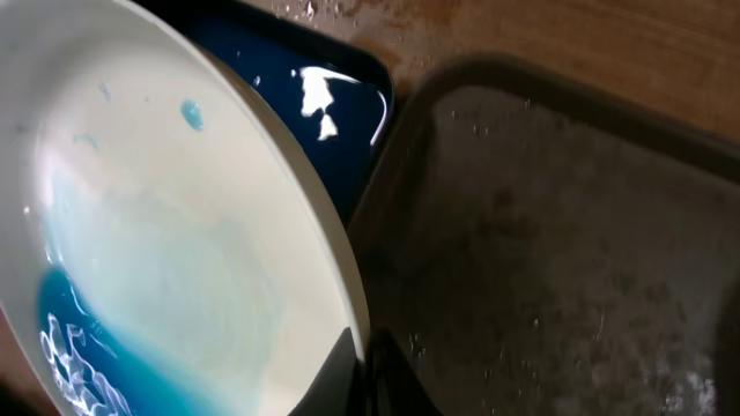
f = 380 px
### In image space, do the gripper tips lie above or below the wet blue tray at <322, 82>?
Below.

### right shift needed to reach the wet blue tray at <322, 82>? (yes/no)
No.

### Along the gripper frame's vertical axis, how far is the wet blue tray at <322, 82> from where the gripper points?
Up by 4.4 centimeters.

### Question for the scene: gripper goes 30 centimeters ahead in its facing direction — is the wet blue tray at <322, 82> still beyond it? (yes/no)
No.

